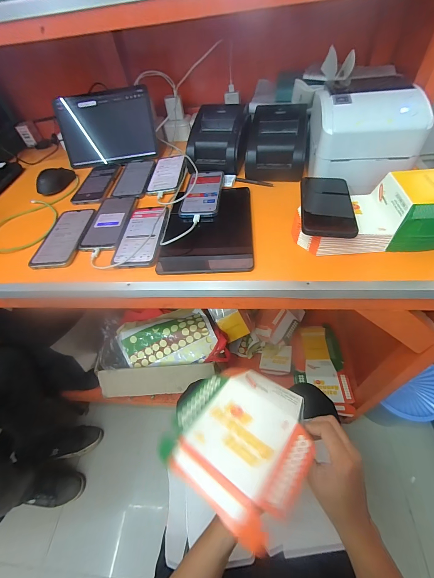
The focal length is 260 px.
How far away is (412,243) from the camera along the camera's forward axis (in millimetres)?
399

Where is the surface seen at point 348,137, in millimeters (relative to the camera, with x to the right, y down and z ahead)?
(222, -255, 440)

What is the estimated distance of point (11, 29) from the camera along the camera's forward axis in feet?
1.644

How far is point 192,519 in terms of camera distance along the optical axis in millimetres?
417

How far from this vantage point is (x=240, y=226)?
1.650 ft

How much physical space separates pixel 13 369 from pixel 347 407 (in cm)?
106.3

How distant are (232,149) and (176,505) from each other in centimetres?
69.5

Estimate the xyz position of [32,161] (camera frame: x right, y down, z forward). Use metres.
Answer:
(-0.571, -0.396, 0.809)

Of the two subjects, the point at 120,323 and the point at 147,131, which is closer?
the point at 147,131

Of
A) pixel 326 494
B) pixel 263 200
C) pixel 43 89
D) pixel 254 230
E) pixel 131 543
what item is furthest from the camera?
pixel 131 543

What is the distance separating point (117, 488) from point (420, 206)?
126.4 centimetres

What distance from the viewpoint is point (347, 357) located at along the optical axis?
1.010m

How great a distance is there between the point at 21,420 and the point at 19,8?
3.515 feet

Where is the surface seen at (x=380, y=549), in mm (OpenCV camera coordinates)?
(184, 292, 292)

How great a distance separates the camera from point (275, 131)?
1.907 feet

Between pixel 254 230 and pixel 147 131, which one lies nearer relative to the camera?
pixel 254 230

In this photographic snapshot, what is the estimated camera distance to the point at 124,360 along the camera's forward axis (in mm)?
898

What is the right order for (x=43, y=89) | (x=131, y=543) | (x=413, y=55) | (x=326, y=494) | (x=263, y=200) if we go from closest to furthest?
(x=326, y=494), (x=263, y=200), (x=413, y=55), (x=43, y=89), (x=131, y=543)

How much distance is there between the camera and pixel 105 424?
3.534ft

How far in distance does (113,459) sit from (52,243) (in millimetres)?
915

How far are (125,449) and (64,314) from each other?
0.589m

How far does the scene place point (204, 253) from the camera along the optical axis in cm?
45.9

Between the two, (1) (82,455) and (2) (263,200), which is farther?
(1) (82,455)
